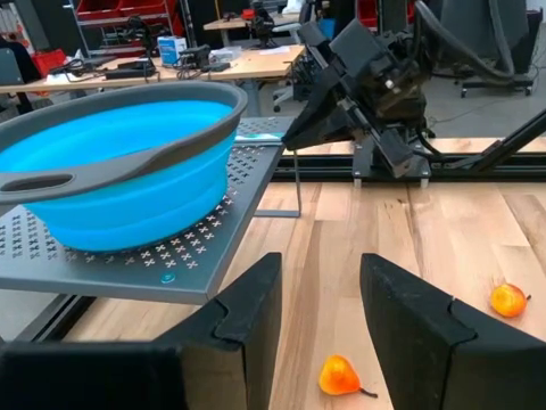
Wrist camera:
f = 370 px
<question>If you measured straight from pixel (283, 84) to pixel (246, 37) with a ruler, what would you get? I need it in centimetres. Leave out the unit.</question>
<answer>60.4</answer>
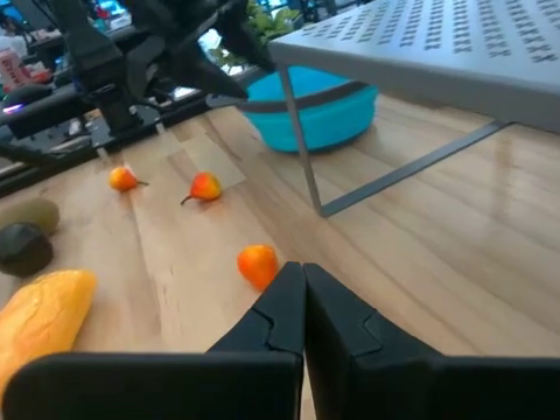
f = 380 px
<question>If you measured straight from pixel (491, 277) to pixel (110, 123) with a ruler, what would you get? I need it in centimetres. Leave out the unit.</question>
<answer>61.7</answer>
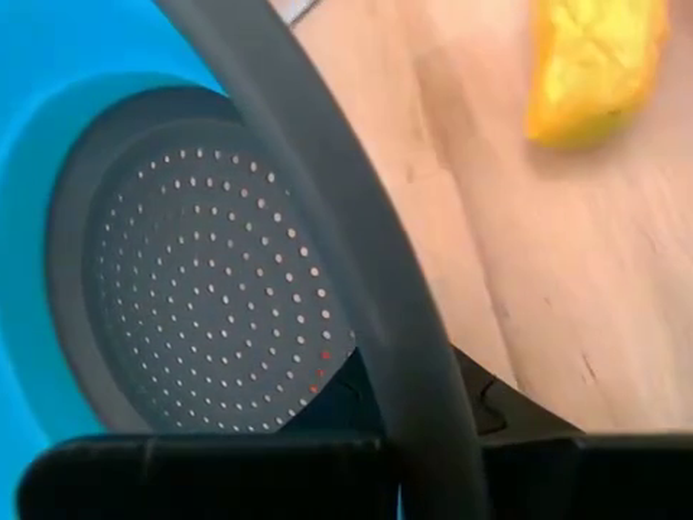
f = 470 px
<question>If you measured straight from pixel (93, 291) to pixel (683, 113) with a ruler, what would you get? I need it in centimetres. Leave out the unit.</question>
<answer>26.3</answer>
